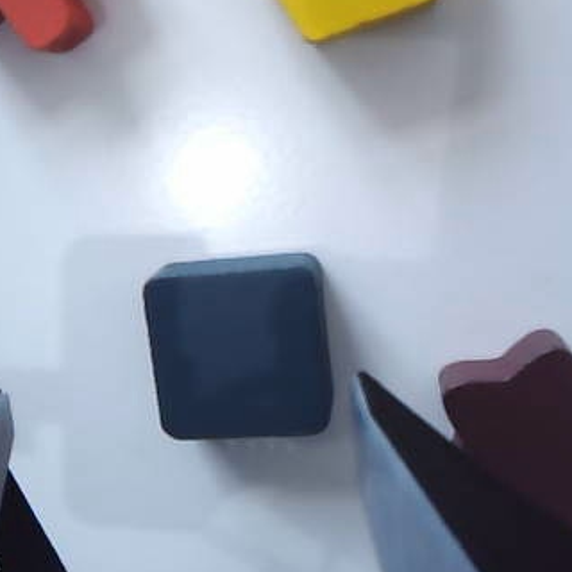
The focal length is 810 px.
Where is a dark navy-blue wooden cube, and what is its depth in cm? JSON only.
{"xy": [238, 329], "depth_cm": 15.4}
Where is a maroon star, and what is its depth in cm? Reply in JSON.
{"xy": [547, 431], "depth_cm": 14.7}
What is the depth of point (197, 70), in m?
0.16
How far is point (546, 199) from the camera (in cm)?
15.1
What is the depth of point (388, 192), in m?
0.16
